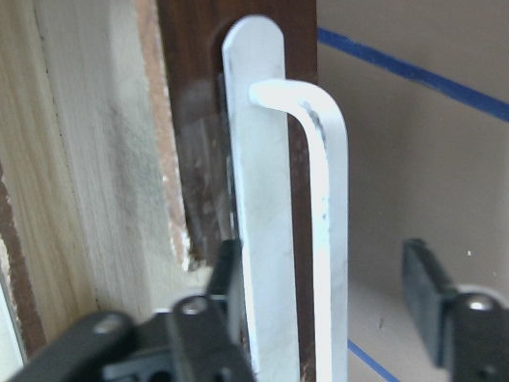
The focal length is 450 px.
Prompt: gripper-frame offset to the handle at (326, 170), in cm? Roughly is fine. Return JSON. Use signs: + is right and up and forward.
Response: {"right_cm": 0, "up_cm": 3, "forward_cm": -1}

